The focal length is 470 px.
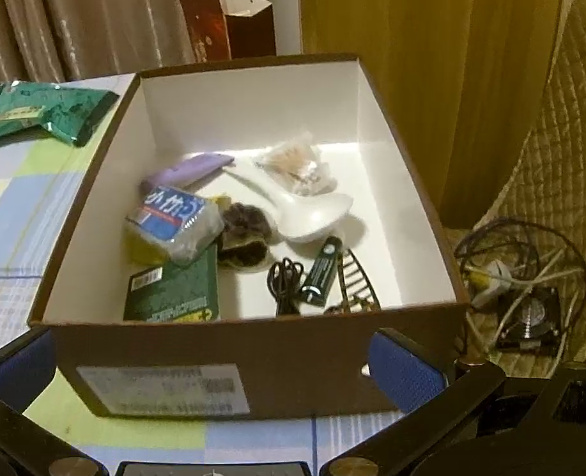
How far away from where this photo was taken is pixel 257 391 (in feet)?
0.931

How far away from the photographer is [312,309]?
38.7cm

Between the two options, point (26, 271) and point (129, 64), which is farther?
point (129, 64)

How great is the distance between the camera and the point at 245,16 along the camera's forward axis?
1.761 feet

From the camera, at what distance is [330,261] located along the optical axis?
1.342 ft

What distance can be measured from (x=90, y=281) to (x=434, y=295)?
23.7cm

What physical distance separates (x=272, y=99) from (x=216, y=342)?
33.8 cm

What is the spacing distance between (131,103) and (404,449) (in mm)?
450

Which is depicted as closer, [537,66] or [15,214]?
[15,214]

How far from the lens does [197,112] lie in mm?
517

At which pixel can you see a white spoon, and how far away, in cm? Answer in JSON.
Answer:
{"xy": [310, 213], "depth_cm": 44.2}

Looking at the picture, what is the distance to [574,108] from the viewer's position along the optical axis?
66.6 centimetres

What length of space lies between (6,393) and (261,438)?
9.56 inches

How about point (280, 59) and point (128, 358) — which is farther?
point (280, 59)

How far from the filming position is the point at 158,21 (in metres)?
1.443

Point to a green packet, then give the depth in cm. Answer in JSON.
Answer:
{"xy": [179, 293], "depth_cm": 36.6}

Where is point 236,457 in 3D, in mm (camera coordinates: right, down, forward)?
(-33, 148, 296)

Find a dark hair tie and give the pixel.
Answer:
[246, 232]

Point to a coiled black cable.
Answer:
(285, 284)

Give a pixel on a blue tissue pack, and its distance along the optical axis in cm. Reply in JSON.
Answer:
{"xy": [173, 220], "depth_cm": 38.2}

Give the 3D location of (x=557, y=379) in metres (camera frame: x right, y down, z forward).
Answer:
(0.054, 0.028, 0.082)

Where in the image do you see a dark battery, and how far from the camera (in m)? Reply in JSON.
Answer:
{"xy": [321, 271], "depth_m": 0.402}

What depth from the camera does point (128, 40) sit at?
1.506 m
